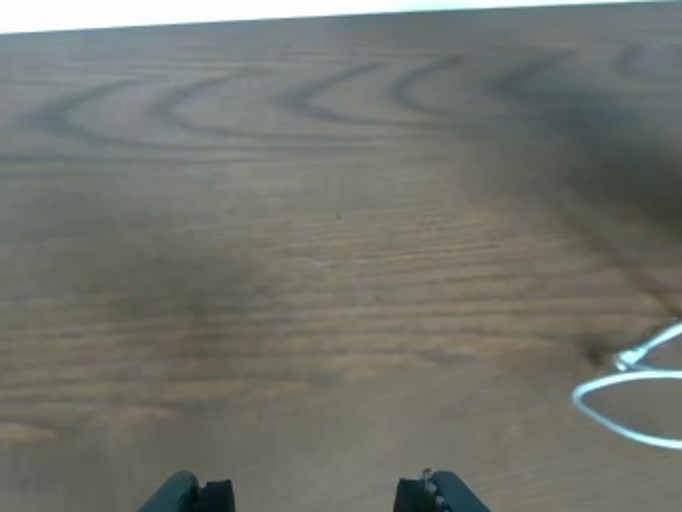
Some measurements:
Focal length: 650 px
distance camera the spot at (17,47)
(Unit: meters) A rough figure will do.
0.54 m
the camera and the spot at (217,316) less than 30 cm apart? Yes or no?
No
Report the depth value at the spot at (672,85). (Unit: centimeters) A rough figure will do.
65 cm
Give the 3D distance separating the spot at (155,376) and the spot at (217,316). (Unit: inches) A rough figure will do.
2 in
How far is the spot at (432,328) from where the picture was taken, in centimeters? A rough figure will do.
47 cm
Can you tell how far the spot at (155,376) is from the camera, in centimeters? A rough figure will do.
42 cm
